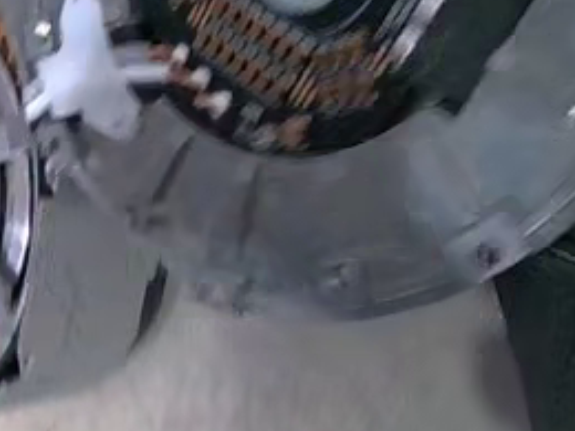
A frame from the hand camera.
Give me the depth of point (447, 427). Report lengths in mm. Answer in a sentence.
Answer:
Point (447, 427) sits 124 millimetres from the camera.
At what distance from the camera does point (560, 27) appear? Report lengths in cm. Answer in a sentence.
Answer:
Point (560, 27) lies at roughly 8.6 centimetres from the camera.
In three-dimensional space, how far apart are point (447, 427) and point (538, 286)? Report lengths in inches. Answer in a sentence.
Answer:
Point (538, 286) lies at a distance from point (447, 427) of about 1.5 inches.
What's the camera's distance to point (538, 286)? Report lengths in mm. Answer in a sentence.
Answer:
The estimated depth of point (538, 286) from the camera is 93 millimetres.
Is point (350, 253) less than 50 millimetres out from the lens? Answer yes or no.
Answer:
no
